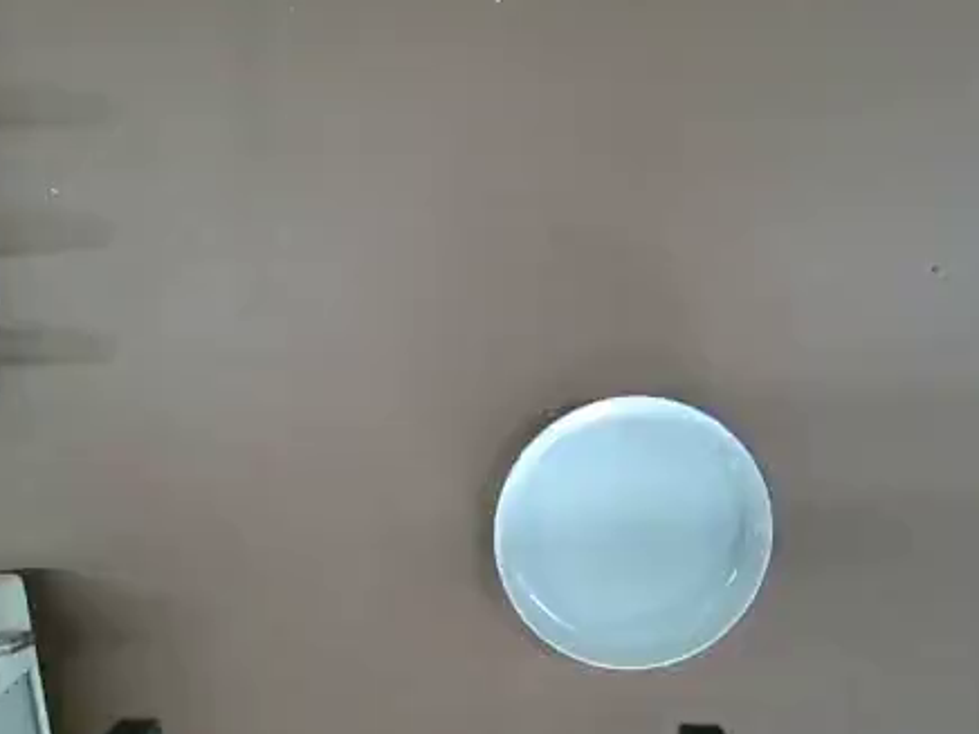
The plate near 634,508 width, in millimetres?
184 millimetres
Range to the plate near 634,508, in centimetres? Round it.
59 centimetres
